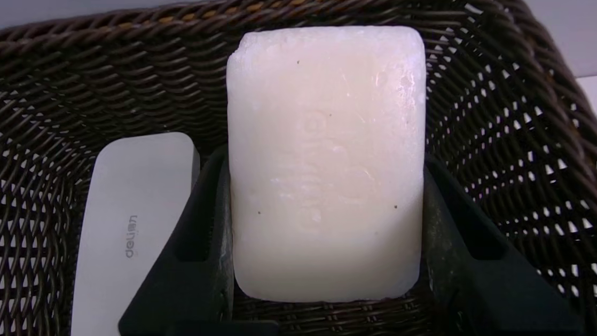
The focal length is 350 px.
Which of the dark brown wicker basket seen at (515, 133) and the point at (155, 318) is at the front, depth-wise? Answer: Going with the point at (155, 318).
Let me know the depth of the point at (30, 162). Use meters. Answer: 0.201 m or so.
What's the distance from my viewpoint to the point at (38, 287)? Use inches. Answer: Depth: 7.5 in.
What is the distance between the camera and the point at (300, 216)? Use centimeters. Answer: Looks like 10.8 cm.
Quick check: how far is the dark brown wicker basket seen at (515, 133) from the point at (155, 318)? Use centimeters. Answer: They're about 15.6 cm apart.
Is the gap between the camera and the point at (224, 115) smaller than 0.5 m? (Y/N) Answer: Y
